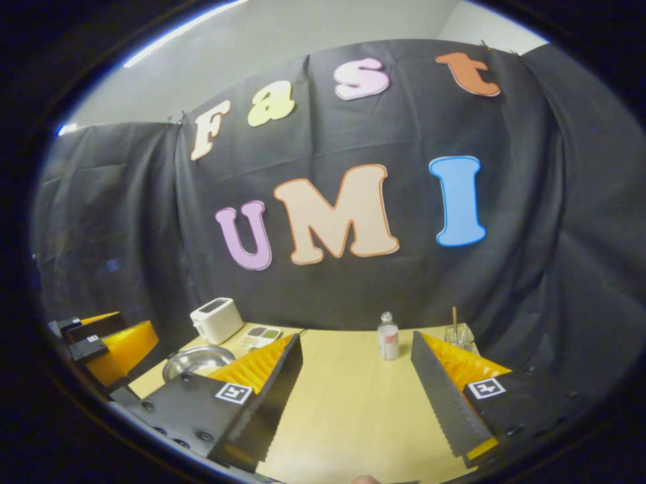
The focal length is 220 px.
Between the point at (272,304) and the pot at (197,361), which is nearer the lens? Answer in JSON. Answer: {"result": "pot at (197,361)"}
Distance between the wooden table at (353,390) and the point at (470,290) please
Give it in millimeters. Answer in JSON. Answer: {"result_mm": 508}
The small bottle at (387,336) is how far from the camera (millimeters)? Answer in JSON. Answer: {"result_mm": 518}
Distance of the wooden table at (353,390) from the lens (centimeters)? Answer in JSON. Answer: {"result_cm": 43.1}
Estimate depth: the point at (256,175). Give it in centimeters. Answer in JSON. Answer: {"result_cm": 75.4}
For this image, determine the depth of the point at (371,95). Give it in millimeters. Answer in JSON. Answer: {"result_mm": 544}
